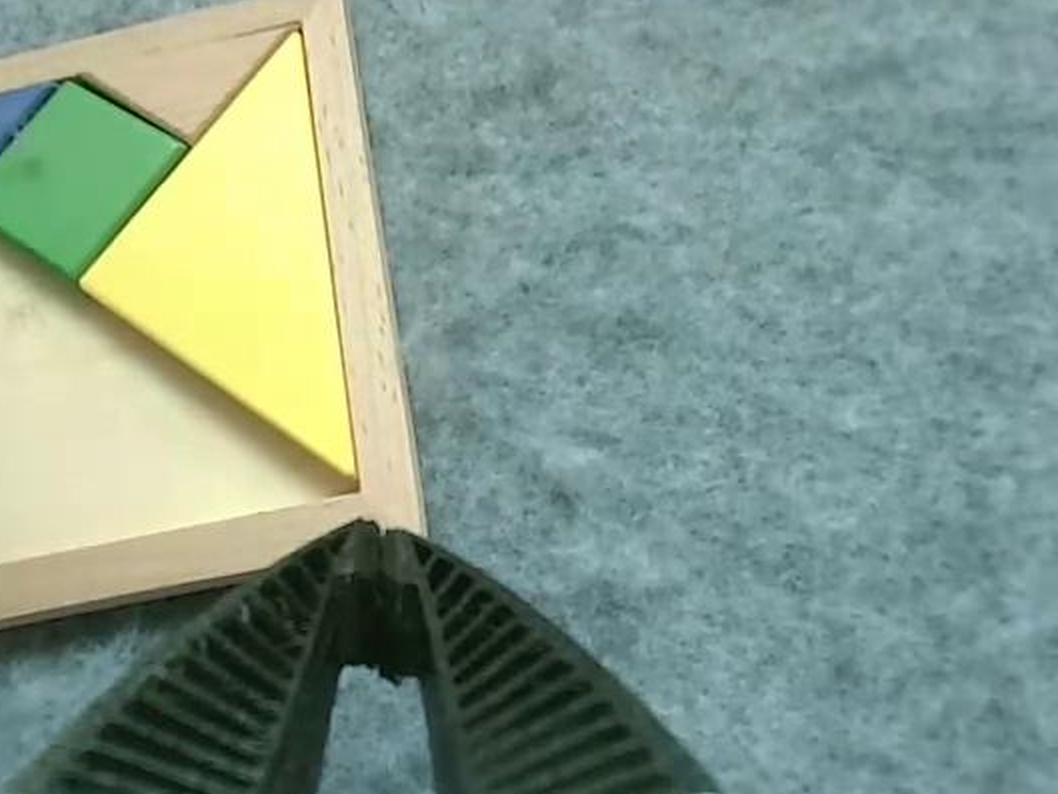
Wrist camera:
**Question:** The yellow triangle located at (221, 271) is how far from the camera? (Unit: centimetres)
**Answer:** 16.8 cm

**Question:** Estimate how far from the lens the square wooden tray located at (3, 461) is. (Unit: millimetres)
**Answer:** 169 mm

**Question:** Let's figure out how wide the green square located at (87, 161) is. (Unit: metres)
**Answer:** 0.034 m

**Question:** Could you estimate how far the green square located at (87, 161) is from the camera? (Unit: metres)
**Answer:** 0.180 m

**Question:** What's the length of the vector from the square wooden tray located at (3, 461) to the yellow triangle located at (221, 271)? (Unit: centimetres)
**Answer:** 5.4 cm

